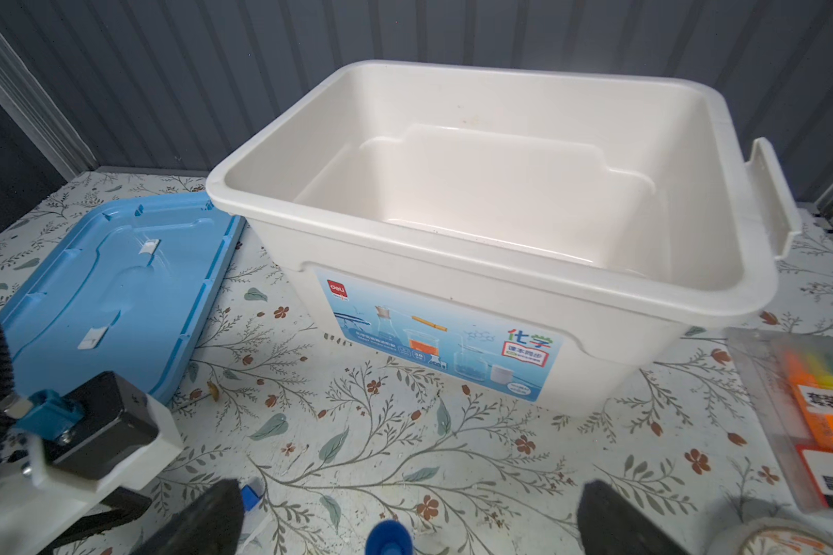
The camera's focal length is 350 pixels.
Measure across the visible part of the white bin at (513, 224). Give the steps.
Actual size ≈ 26.2 cm
Opposite edges: (491, 388), (511, 70)
Apparent size = √((511 − 491)² + (388 − 70)²) = 319 px
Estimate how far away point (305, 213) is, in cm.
20.5
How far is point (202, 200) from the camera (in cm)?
51.5
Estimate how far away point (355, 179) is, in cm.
38.6
